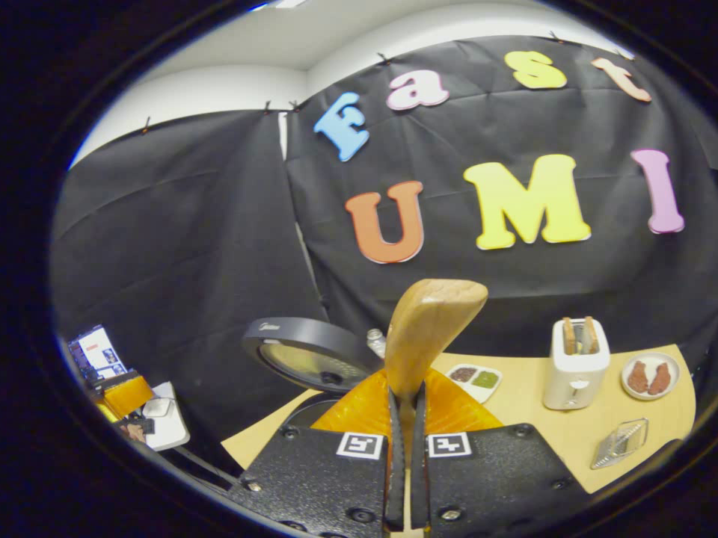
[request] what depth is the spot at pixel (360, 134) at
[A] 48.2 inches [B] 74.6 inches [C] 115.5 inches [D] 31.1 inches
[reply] [D]
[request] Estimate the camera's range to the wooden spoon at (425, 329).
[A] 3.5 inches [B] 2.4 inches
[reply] [A]
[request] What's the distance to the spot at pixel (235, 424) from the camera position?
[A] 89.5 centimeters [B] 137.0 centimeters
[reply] [A]
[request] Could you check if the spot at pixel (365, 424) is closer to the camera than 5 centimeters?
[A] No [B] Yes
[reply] [A]
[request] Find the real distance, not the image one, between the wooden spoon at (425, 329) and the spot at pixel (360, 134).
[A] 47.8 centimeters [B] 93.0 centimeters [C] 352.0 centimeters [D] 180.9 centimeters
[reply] [B]
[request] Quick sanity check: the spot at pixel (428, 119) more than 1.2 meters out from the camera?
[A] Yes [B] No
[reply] [B]
